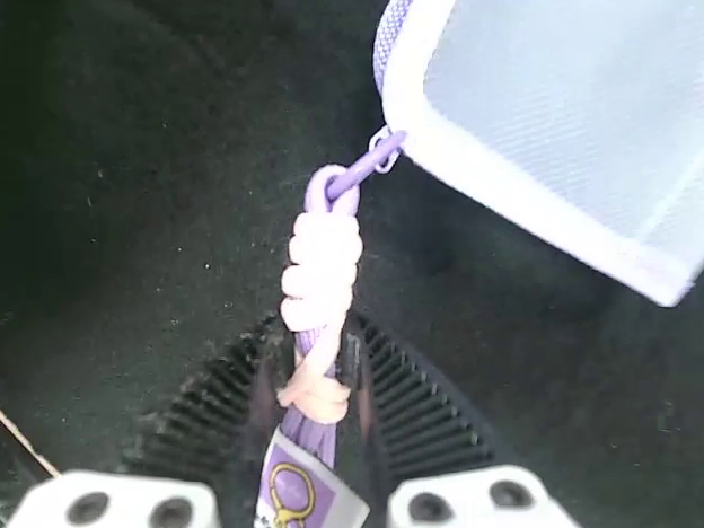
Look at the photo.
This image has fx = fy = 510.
Between the surface at (563, 450) and the pouch seen at (554, 108), the more distant from the lens is the surface at (563, 450).
The image puts the surface at (389, 485) at a depth of 84 mm.
The surface at (389, 485) and the pouch seen at (554, 108) are 142 mm apart.
The distance between the lens and the surface at (436, 221) is 187 mm.
The surface at (536, 440) sits 218 mm from the camera.
Relative to the camera, the surface at (552, 416) sits at a depth of 215 mm.
The direct distance between the surface at (168, 111) and the surface at (436, 221) works out to 101 mm.
Looking through the camera, the surface at (168, 111) is about 172 mm away.
